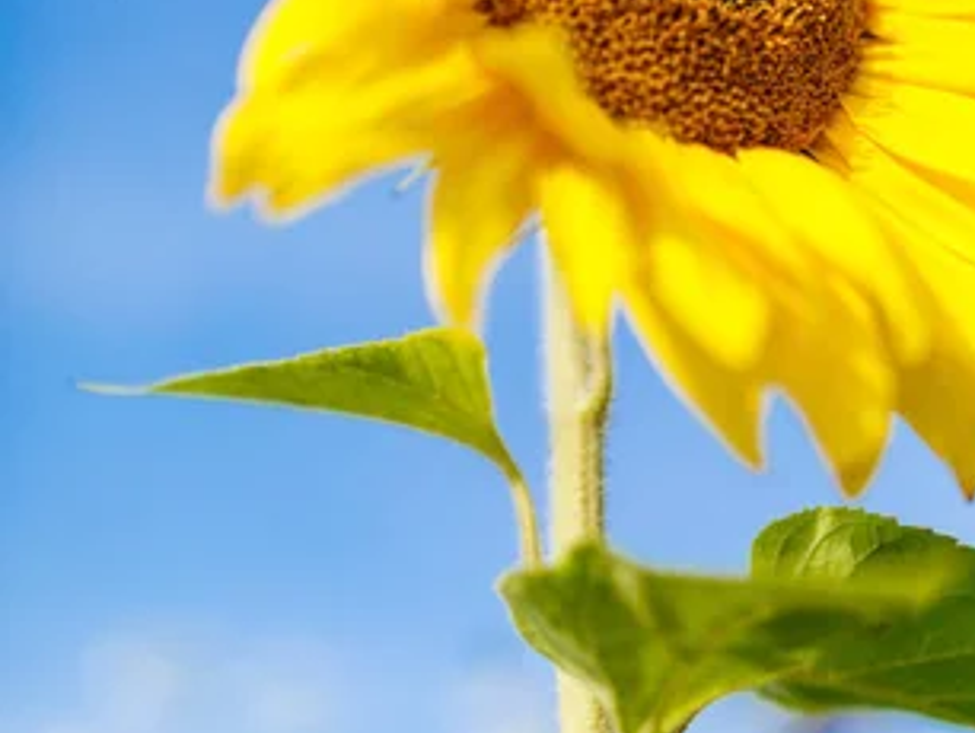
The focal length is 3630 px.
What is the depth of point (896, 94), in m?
0.643
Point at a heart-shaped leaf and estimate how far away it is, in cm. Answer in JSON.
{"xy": [371, 387], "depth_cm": 55.8}
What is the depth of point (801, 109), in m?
0.633
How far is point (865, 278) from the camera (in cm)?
55.9
